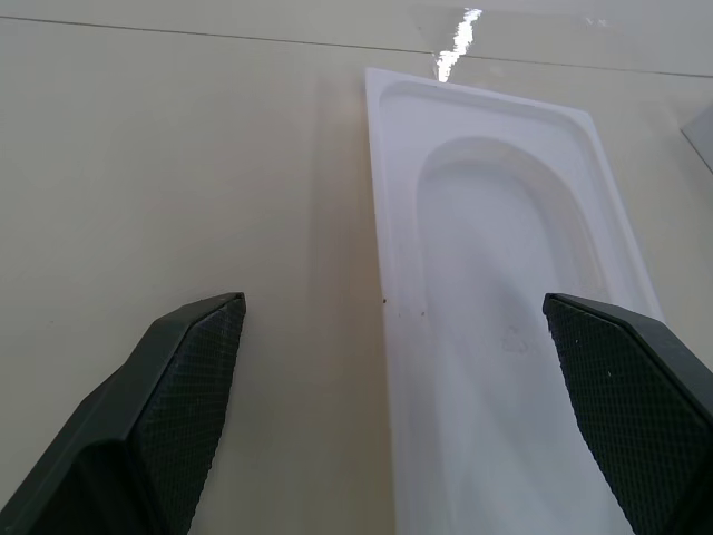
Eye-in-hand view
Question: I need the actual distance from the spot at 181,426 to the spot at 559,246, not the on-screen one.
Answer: approximately 11.8cm

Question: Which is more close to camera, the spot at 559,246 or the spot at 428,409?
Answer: the spot at 428,409

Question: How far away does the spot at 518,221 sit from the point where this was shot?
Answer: approximately 13.6cm

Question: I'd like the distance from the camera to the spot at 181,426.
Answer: approximately 6.7cm

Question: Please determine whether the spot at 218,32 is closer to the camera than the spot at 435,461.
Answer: no

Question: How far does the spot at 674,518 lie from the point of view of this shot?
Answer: approximately 6.0cm

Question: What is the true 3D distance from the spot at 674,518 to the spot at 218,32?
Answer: approximately 16.2cm

